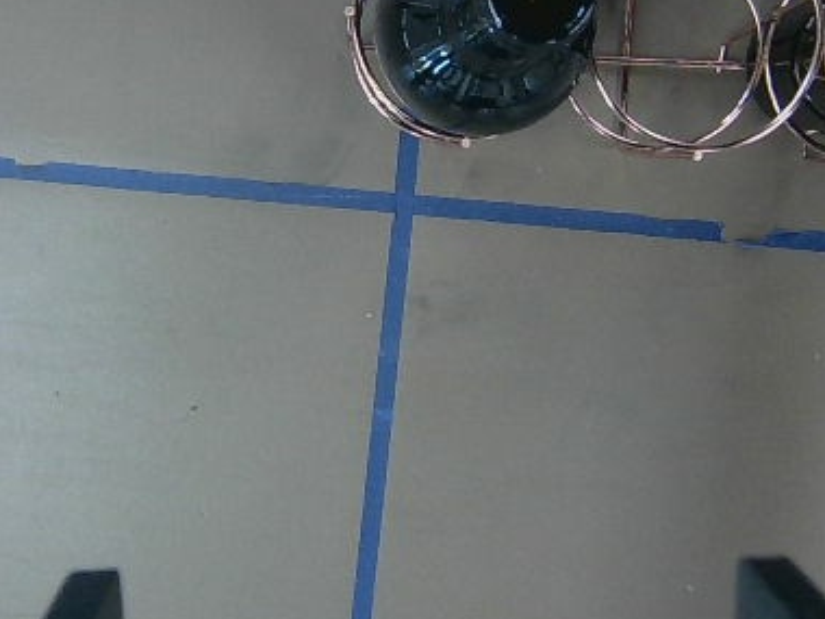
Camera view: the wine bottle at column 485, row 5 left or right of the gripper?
right
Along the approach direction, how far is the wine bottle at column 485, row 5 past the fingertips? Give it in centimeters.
7.9 cm
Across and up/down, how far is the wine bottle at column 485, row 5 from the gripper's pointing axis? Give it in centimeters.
right: 1.9 cm and up: 10.1 cm
